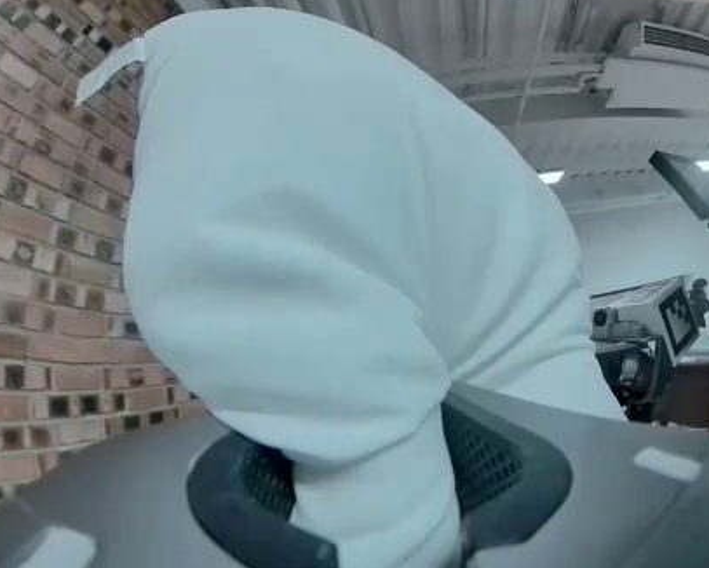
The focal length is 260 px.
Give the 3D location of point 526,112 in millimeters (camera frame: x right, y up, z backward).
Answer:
(1302, 1288, -1509)

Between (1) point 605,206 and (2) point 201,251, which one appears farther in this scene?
(1) point 605,206

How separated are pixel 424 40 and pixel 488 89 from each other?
0.591 meters

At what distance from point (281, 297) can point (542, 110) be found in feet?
7.866

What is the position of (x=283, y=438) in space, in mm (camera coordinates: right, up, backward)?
(-20, -42, -66)

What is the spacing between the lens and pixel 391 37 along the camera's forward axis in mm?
1262

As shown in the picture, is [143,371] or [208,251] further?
[143,371]

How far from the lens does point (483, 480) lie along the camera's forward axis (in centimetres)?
7.0

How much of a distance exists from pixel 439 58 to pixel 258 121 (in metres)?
2.086

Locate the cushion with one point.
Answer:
(370, 516)

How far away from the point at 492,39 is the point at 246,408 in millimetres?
2195

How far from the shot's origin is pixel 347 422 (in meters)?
0.069

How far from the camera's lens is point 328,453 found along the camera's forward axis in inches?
2.58

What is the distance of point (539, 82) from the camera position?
4.173ft

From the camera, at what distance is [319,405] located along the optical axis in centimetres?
6.7

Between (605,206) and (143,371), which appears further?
(605,206)

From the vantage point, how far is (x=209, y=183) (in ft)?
0.228

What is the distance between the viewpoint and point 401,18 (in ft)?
3.692
